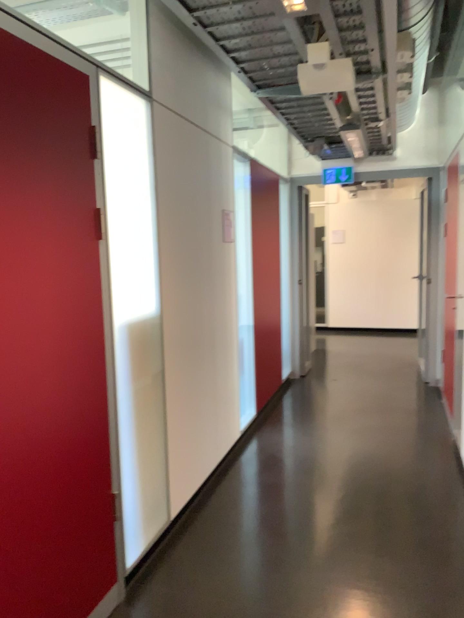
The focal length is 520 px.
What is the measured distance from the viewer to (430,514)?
9.13 ft

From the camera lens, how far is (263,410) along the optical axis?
4.59 m

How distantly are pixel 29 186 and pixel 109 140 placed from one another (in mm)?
554

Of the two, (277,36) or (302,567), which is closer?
(277,36)

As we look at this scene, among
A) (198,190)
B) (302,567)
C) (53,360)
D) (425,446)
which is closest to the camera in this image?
(53,360)

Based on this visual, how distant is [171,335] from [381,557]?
4.75 ft

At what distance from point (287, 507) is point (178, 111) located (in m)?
2.22

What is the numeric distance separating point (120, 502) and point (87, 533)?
9.8 inches

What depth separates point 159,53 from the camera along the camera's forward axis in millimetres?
2502

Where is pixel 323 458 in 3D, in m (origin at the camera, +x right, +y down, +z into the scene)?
(0.61, 1.02, 3.51)

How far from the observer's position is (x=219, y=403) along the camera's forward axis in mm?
3416

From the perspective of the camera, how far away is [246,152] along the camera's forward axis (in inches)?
170

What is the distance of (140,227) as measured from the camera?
234 centimetres

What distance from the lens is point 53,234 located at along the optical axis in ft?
5.65

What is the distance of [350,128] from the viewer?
3.79 metres

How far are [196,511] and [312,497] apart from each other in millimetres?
670

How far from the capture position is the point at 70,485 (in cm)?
182

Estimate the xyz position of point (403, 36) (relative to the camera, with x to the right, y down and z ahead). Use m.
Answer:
(0.78, -1.25, 2.39)

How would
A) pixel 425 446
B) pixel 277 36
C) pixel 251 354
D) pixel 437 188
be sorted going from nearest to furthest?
pixel 277 36 < pixel 425 446 < pixel 251 354 < pixel 437 188

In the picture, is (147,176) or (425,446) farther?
(425,446)

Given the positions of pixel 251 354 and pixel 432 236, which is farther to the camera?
pixel 432 236

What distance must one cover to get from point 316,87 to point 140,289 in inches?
52.1

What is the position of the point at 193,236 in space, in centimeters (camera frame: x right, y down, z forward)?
(-22, -40, 293)
